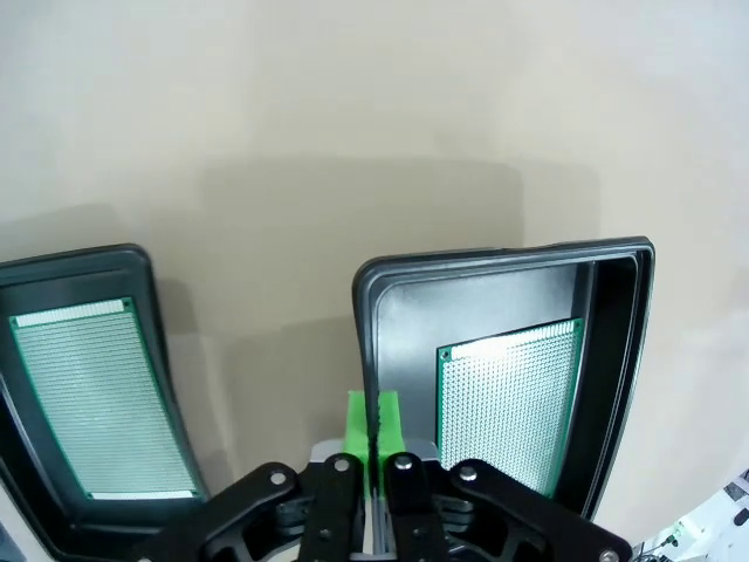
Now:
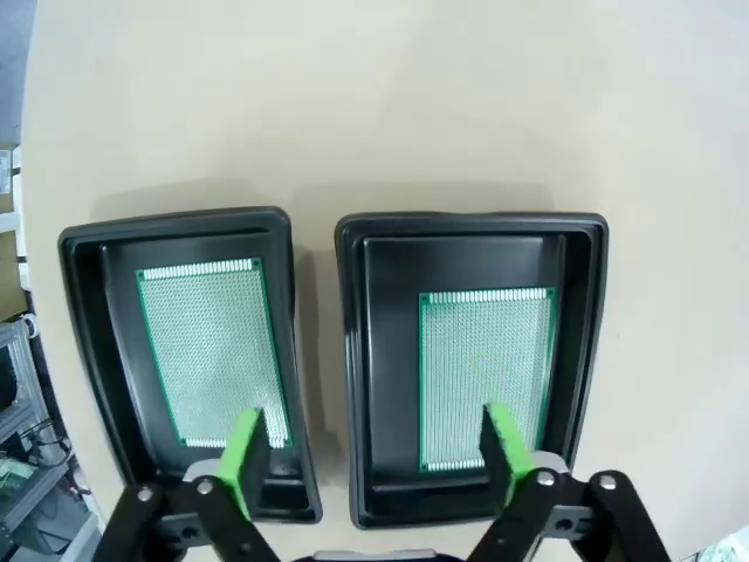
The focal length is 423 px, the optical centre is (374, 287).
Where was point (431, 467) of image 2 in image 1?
hidden
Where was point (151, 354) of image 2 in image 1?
[39, 405]
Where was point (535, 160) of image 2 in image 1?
[442, 162]
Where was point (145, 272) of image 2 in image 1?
[18, 318]
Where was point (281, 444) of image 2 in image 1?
[188, 494]
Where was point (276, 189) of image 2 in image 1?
[142, 215]
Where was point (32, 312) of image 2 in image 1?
out of view
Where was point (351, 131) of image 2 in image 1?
[222, 141]
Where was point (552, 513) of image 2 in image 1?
on the gripper
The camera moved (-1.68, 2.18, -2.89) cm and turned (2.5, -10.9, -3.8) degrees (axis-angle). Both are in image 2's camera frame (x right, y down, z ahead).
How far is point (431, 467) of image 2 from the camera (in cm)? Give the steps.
Match in image 1: hidden, so can't triangulate
Estimated depth ≈ 25.7 cm
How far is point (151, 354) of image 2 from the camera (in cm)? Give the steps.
Match in image 1: (39, 405)
Lens distortion: too large to triangulate
Estimated depth ≈ 23.4 cm
